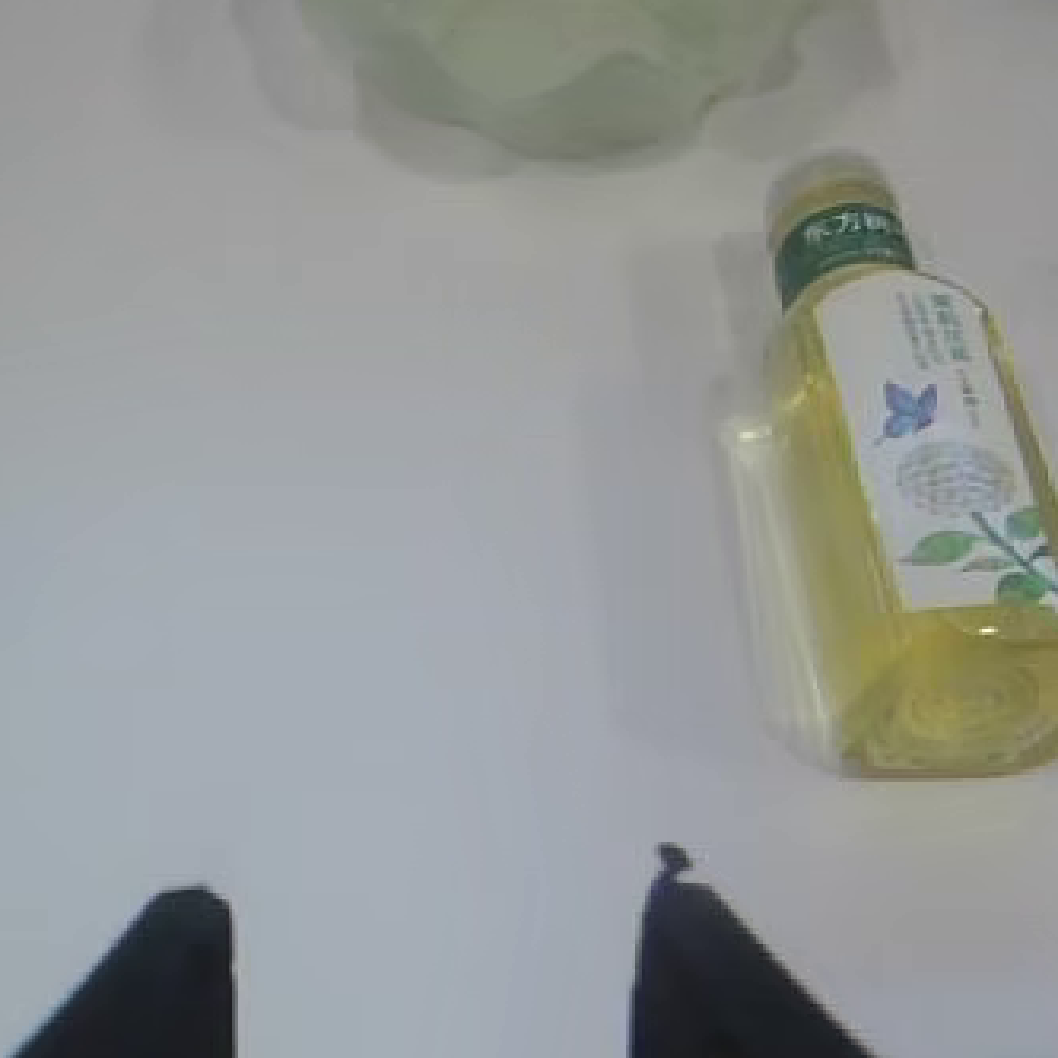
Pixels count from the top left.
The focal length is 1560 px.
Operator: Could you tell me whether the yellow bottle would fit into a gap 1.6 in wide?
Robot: no
